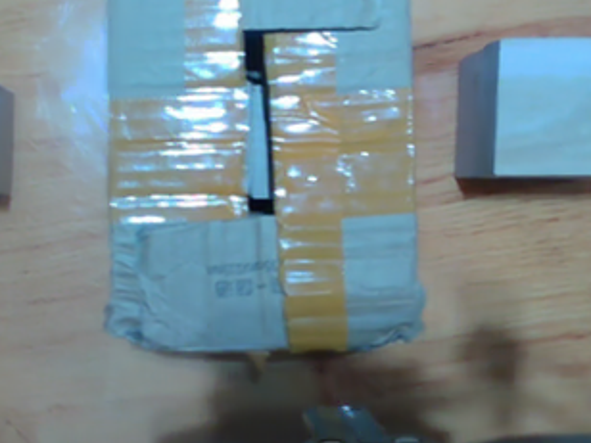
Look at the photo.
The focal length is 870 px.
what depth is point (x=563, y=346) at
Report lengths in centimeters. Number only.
44.6
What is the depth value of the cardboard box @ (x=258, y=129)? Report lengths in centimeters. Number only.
31.6
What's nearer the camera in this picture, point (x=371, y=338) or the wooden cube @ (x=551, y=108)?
point (x=371, y=338)
